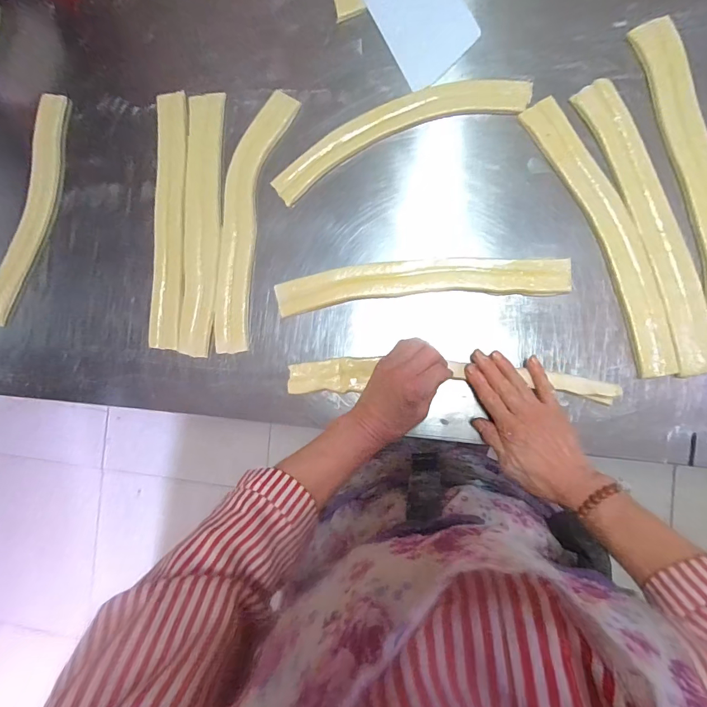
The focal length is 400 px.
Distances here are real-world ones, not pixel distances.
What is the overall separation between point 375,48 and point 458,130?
0.508 ft

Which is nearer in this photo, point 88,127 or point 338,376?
point 338,376

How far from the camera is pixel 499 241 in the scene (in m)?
0.493

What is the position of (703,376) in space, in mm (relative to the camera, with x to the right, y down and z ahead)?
(385, 25, 443)

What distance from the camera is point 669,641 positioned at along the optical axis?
0.187 meters

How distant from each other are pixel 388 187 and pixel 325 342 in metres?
0.212

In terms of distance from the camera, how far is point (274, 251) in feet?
1.715

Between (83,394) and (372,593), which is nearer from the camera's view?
(372,593)

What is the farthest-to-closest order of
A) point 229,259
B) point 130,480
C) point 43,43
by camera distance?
point 130,480, point 43,43, point 229,259

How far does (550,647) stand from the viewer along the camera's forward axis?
0.161 meters

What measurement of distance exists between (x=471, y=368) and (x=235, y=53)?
51.2 centimetres

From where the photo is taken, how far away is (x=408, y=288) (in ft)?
1.591

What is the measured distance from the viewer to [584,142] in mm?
468

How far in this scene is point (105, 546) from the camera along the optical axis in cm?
147.9

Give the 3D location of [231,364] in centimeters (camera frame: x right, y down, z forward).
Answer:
(-15.8, 1.5, 52.4)

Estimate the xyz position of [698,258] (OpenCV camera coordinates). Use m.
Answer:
(0.381, -0.105, 0.446)

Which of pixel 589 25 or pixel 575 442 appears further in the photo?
pixel 589 25

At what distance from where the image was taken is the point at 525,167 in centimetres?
48.1

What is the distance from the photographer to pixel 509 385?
43.8cm

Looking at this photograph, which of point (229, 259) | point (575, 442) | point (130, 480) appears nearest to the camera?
point (575, 442)

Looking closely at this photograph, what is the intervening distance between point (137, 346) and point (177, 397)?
92 millimetres

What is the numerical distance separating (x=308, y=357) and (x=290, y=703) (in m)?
0.371

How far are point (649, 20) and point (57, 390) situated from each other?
883 mm
